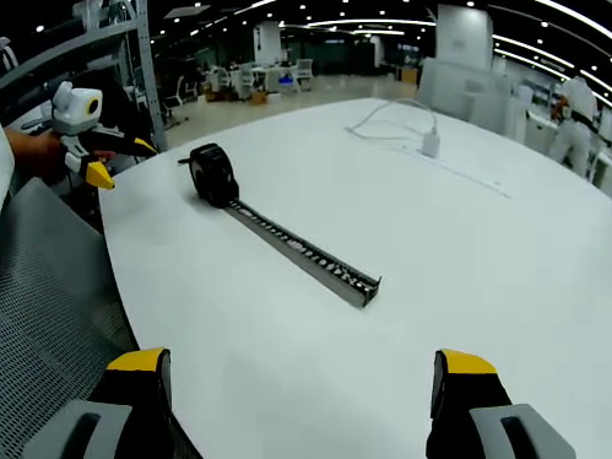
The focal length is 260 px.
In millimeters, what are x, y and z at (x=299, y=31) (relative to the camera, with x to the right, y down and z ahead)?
(-109, -4066, 4205)

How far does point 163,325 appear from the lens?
0.203m

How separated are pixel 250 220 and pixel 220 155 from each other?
4.19 inches

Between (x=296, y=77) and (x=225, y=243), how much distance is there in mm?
4359

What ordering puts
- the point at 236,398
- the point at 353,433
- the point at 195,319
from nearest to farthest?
the point at 353,433 < the point at 236,398 < the point at 195,319

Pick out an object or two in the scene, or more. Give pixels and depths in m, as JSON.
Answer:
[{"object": "tape measure", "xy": [214, 172], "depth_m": 0.337}]

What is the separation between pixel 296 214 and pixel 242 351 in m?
0.194

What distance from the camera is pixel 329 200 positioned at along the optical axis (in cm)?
36.5

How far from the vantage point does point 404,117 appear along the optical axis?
2.574 feet

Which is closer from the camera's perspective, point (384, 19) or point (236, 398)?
point (236, 398)

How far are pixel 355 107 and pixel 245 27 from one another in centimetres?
497.1

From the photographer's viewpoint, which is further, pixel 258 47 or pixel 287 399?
pixel 258 47

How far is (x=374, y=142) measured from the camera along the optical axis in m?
0.559

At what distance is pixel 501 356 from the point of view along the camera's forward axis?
0.551 ft

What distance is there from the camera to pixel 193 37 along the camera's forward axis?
375.0 cm

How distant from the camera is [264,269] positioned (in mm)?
264

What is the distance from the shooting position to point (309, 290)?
0.796ft

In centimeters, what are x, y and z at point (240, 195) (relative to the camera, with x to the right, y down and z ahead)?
(-9.7, -5.0, 37.7)
